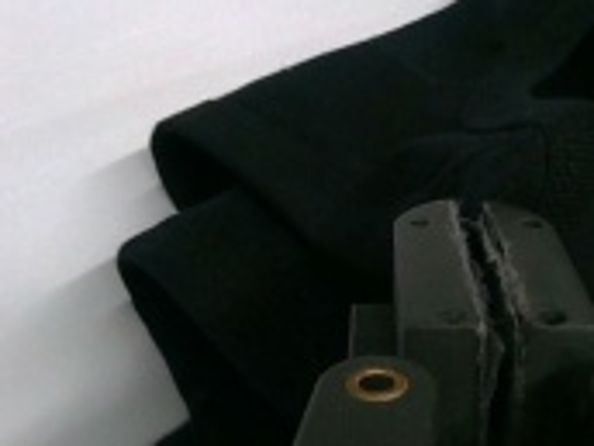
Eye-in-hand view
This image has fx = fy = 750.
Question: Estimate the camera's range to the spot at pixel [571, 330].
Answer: 8 centimetres.

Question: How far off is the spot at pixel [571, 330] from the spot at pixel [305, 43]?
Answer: 20 centimetres.

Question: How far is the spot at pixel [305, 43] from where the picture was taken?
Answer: 26 centimetres.

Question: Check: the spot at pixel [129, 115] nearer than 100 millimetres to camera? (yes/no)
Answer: No.

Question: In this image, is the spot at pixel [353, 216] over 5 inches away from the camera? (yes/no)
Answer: Yes.

